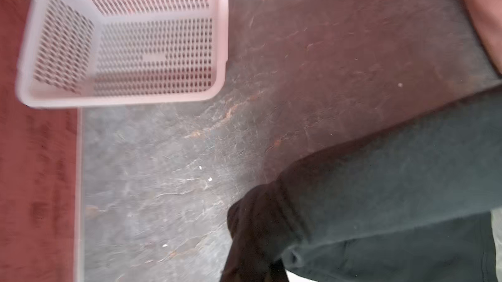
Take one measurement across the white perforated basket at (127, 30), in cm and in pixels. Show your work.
True span ≈ 36.0 cm
Opposite edges: (24, 35), (227, 25)
Span in pixels = √((227 - 24)² + (35 - 25)²) = 203 px
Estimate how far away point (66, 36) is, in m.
0.42
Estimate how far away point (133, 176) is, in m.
0.42
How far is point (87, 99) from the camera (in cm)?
33.9
